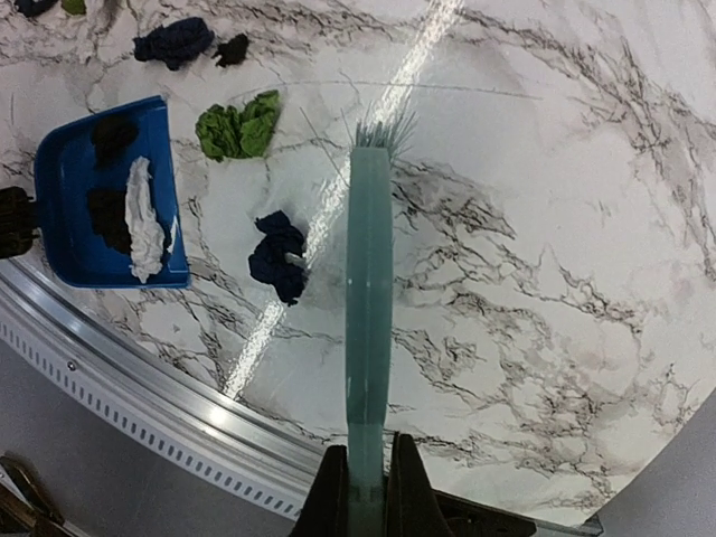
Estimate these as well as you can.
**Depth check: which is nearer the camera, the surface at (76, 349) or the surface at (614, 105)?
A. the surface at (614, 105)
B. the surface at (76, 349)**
A.

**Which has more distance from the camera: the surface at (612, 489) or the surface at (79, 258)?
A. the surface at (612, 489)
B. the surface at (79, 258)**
A.

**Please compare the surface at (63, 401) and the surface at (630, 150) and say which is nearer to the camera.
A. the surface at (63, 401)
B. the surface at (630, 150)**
B.

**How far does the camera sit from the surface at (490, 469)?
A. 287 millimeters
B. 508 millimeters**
A.

